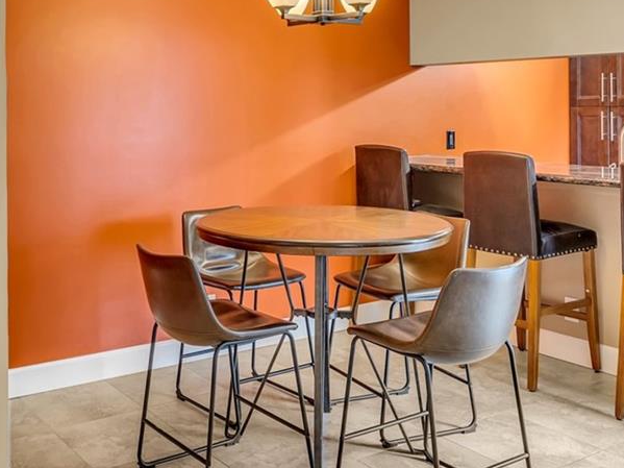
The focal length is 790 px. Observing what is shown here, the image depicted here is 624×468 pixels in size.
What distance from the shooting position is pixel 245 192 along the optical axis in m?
4.45

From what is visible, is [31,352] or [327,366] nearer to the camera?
[327,366]

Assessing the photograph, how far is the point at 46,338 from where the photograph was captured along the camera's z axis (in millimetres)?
3768

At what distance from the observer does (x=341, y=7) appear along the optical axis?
443 cm

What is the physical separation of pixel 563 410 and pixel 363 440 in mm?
990

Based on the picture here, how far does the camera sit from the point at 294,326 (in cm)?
286

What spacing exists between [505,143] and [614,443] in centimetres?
286

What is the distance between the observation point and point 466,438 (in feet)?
11.5

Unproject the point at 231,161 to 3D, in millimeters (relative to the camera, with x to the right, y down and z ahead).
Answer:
(-453, -408, 4362)

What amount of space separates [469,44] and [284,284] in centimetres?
214

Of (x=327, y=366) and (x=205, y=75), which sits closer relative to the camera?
(x=327, y=366)

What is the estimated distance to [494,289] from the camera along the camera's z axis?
2593 mm

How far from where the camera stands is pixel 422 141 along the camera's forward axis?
5.36m

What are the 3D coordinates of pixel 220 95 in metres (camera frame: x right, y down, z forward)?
(-0.51, -0.76, 4.25)

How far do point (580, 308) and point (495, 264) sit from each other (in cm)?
67

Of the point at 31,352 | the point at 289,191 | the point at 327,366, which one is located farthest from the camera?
the point at 289,191

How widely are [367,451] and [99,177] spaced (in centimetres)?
173

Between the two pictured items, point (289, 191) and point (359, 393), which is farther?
point (289, 191)

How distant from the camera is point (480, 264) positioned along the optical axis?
493 cm

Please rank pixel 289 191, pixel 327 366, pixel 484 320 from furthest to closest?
1. pixel 289 191
2. pixel 327 366
3. pixel 484 320

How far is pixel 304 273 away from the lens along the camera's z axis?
480 cm

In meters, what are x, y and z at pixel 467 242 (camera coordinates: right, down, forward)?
(0.67, 0.01, 3.77)

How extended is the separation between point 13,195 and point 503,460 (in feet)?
7.60
